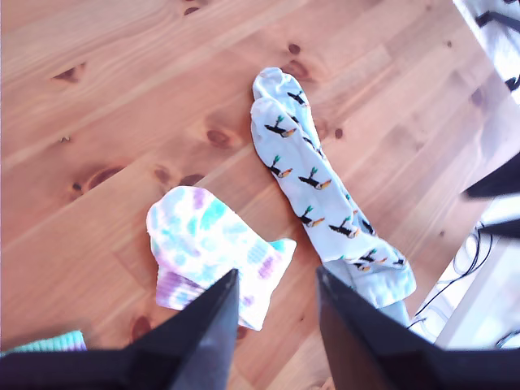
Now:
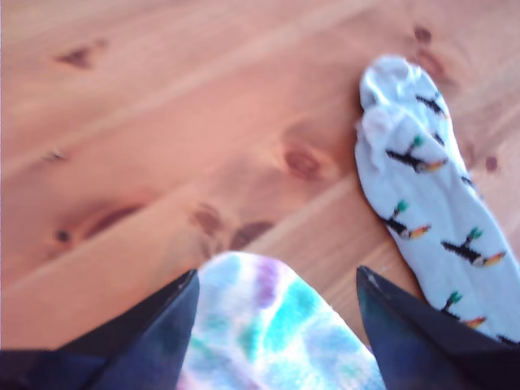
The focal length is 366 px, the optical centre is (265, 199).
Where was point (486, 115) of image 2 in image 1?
[336, 102]
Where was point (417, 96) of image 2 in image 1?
[288, 92]
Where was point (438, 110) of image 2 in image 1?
[301, 101]
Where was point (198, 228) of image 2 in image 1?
[157, 180]
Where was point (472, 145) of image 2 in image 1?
[326, 122]
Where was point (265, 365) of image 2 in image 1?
[201, 238]
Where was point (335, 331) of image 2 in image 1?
[236, 223]
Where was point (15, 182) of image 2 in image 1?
[42, 156]
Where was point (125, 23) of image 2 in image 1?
[96, 50]
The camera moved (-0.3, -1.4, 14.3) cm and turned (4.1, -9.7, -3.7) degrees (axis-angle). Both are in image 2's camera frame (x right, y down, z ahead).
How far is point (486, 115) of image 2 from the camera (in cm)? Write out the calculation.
Match in image 1: (336, 102)
Lens distortion: small
Corrected for the turn = (336, 102) rotated by (-4.1, 9.7, 3.7) degrees = (407, 132)
Shift in x = 407 - 486 = -79 px
Pixels from centre = 407 - 265 = 142 px
Depth = (focal length · move right - pixels from centre · move ahead) / shift = (366 · (-0.3) - 142 · 14.3) / (-79) = (-109.8 - 2030.6) / (-79) = -2140.4 / (-79) = 27.1 cm
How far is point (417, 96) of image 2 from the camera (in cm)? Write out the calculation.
Match in image 1: (288, 92)
Lens distortion: small
Corrected for the turn = (288, 92) rotated by (-4.1, 9.7, 3.7) degrees = (357, 121)
Shift in x = 357 - 417 = -60 px
Pixels from centre = 357 - 265 = 92 px
Depth = (focal length · move right - pixels from centre · move ahead) / shift = (366 · (-0.3) - 92 · 14.3) / (-60) = (-109.8 - 1315.6) / (-60) = -1425.4 / (-60) = 23.8 cm
